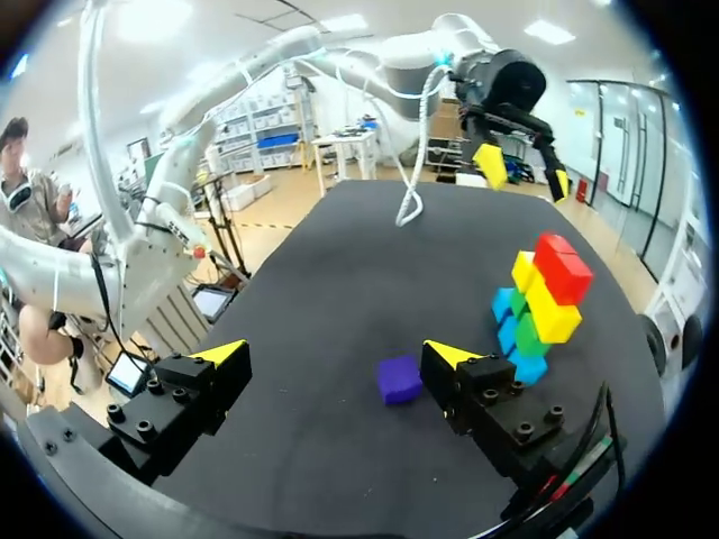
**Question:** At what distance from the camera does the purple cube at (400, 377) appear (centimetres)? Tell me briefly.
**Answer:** 16.5cm, roughly.

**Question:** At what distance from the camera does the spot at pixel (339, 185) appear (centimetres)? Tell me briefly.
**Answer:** 65.2cm, roughly.

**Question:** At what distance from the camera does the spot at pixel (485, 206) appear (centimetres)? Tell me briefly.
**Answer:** 48.7cm, roughly.

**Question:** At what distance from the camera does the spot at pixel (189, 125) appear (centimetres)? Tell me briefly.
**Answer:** 44.9cm, roughly.

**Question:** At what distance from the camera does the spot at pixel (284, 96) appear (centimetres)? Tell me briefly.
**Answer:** 350.2cm, roughly.

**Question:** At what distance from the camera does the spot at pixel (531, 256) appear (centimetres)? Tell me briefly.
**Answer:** 17.8cm, roughly.

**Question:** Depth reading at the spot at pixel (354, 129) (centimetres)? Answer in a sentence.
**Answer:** The depth is 246.2cm.

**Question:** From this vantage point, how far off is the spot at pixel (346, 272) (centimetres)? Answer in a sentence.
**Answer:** That's 33.2cm.

